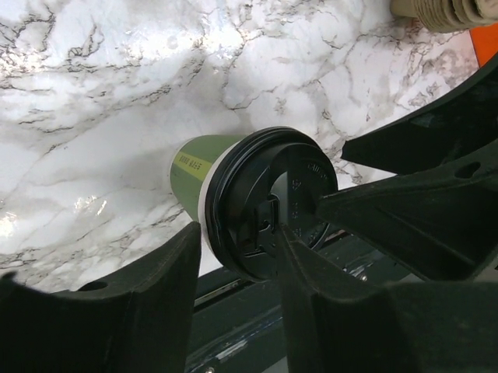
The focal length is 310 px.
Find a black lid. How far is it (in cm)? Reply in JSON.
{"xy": [270, 183], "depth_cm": 15.7}
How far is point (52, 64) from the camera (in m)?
0.195
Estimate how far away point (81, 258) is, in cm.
23.2
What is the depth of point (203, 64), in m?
0.246
